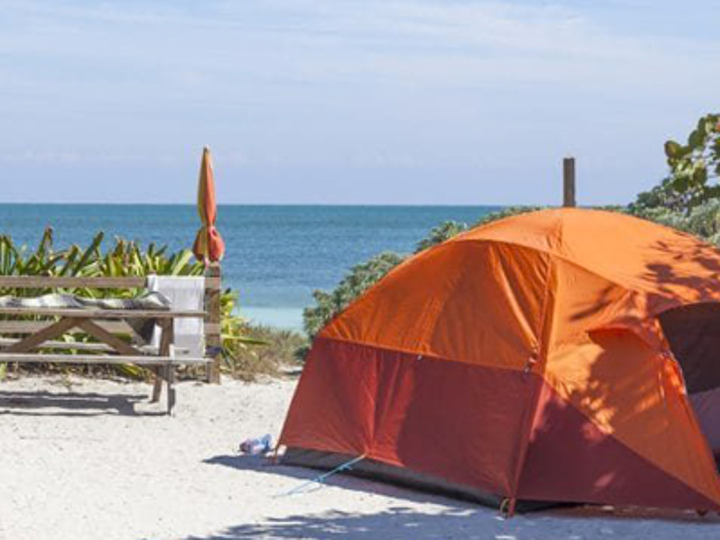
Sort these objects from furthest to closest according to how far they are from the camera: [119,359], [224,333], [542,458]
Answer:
1. [224,333]
2. [119,359]
3. [542,458]

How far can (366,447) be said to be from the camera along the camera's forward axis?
9545 mm

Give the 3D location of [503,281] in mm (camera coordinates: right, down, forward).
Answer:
(789, 65, 9324)

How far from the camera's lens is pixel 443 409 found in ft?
30.4

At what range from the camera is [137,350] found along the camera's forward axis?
12.8m

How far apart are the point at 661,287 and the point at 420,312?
1359 mm

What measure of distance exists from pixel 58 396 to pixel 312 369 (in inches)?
144

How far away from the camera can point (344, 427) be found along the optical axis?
974cm

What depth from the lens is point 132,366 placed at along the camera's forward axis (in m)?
14.2

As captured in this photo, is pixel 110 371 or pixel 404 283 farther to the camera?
pixel 110 371

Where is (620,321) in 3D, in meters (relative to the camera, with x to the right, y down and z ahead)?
(1.36, 0.27, 8.90)

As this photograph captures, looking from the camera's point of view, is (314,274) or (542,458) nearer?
(542,458)

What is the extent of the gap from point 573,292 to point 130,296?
20.6 ft

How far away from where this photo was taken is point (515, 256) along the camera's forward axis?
940 cm

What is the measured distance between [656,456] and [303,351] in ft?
27.1

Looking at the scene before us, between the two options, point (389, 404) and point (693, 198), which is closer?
point (389, 404)

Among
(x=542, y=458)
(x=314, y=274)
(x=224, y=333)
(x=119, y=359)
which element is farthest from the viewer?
(x=314, y=274)

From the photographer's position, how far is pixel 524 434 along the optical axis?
8789 mm

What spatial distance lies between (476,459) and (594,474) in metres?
0.65

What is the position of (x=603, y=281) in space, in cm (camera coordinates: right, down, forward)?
(131, 6, 915)

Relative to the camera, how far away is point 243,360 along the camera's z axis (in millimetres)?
15080

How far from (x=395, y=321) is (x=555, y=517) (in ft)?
5.38

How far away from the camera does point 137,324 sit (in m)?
13.0
